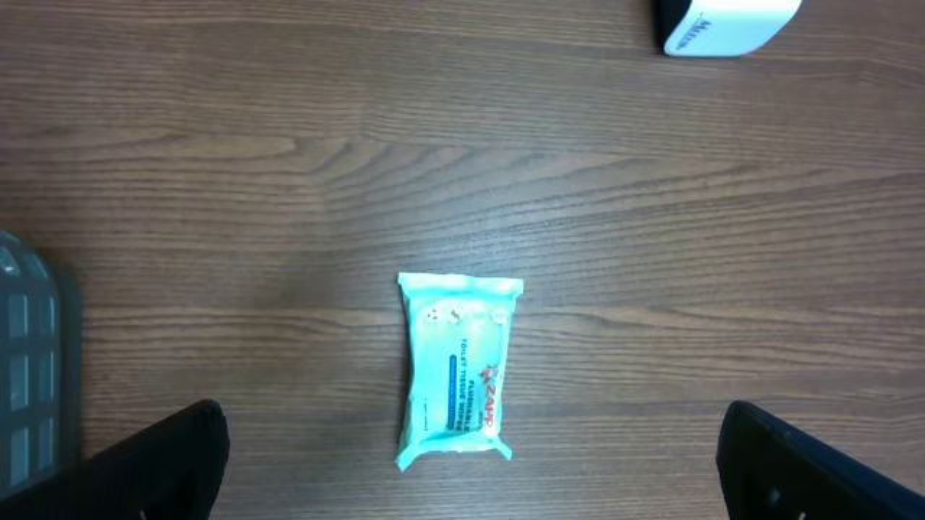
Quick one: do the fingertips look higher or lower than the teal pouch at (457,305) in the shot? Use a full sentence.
The fingertips are lower in the shot.
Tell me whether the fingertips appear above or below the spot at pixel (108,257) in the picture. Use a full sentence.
The fingertips appear below the spot at pixel (108,257) in the picture.
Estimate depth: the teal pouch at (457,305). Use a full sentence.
Relative to the camera, the teal pouch at (457,305) sits at a depth of 12.8 inches.
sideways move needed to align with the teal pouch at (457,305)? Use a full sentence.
To line the gripper up with the teal pouch at (457,305), it needs to move 0.2 inches left.
